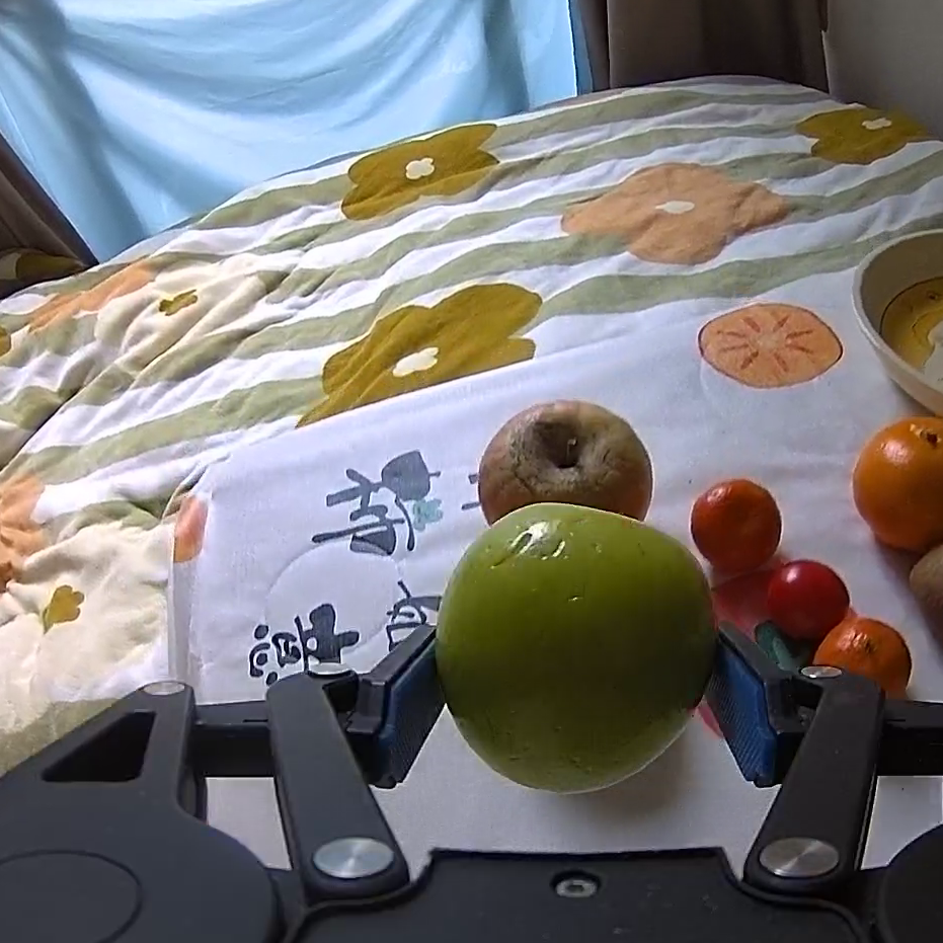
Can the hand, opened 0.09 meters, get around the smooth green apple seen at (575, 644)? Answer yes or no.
Yes
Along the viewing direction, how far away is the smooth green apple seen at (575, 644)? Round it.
0.12 meters
